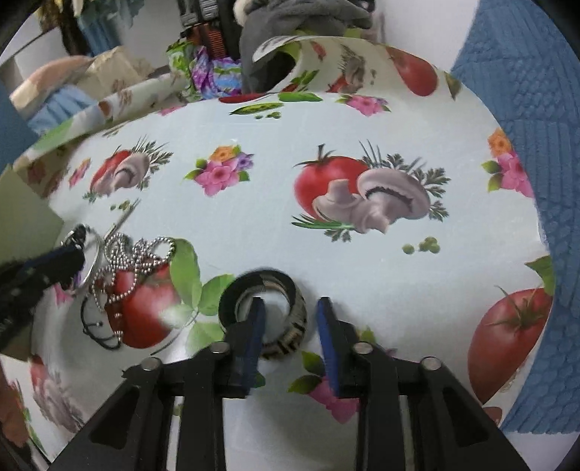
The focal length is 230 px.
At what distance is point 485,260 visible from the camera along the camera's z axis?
0.315ft

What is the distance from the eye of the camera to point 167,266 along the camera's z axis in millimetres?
139

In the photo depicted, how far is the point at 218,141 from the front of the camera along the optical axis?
195mm

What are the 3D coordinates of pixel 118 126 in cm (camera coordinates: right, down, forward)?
(-26.1, -17.2, 25.4)

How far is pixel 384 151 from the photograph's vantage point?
0.174m

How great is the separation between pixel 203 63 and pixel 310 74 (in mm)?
979

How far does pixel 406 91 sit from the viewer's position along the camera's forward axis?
190 millimetres

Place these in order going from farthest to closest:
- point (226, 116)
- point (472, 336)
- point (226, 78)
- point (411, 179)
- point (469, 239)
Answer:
point (226, 78) → point (226, 116) → point (411, 179) → point (469, 239) → point (472, 336)

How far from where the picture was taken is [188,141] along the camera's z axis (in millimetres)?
200

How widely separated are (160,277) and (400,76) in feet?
0.969

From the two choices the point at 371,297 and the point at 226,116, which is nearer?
the point at 371,297

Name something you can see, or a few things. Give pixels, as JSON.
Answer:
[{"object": "cord", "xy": [86, 318]}, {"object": "patterned bangle", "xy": [267, 314]}, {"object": "bead chain", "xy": [140, 265]}]

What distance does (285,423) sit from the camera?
9.4cm

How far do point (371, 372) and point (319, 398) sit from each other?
57 mm

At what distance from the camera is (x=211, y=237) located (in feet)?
0.490

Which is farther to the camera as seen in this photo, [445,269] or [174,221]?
[174,221]

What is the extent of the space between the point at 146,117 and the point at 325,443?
0.382 meters

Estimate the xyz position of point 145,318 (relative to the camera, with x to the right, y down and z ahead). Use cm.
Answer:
(-9.4, 5.3, 12.1)
